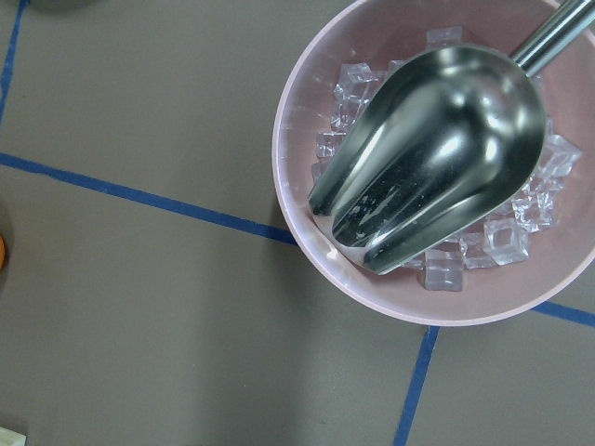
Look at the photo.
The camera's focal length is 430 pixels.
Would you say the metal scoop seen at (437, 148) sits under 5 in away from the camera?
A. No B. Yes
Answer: A. No
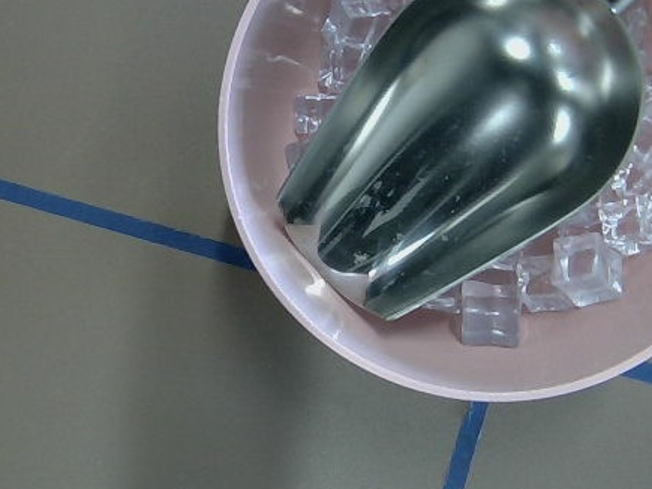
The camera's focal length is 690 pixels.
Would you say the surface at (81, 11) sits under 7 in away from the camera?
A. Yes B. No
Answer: B. No
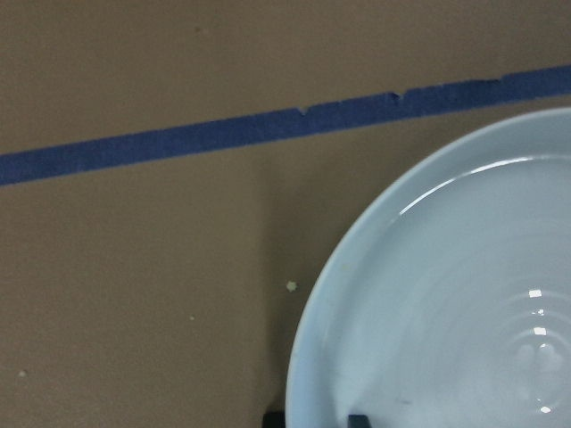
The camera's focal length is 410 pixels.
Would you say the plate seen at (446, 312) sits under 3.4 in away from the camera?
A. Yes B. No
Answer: B. No
